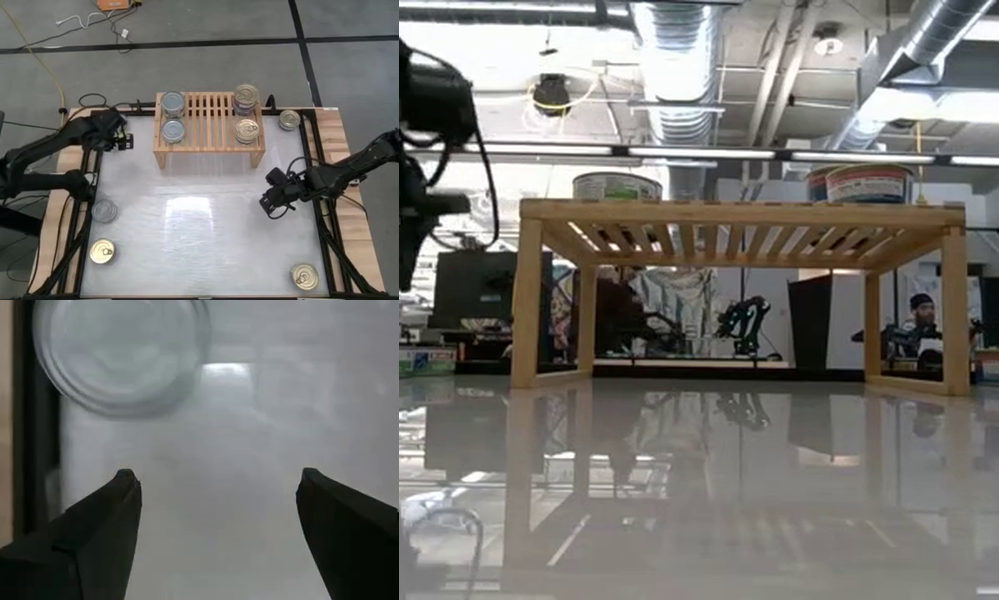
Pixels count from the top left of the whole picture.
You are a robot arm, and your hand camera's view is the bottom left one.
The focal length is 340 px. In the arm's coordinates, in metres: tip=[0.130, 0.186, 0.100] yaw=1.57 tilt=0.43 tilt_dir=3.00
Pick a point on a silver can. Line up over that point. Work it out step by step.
Silver can: pixel (123, 326)
Where the gripper would land: (195, 472)
Offset right in the picture ~ -0.042 m
Offset up in the picture ~ 0.084 m
Picture right, in the arm's axes = (cos(yaw), sin(yaw)) = (cos(1.57), sin(1.57)) = (0.001, 1.000)
Picture up, in the arm's axes = (-sin(yaw), cos(yaw)) = (-1.000, 0.001)
Move = offset right * picture right + offset up * picture up = -0.042 * (0.001, 1.000) + 0.084 * (-1.000, 0.001) = (-0.084, -0.042) m
New position = tip + move = (0.130, 0.186) + (-0.084, -0.042) = (0.046, 0.144) m
Length of the move = sqrt((-0.084)**2 + (-0.042)**2) = 0.094 m
Already lined up (within 0.02 m)? 0.094 >= 0.02, so no
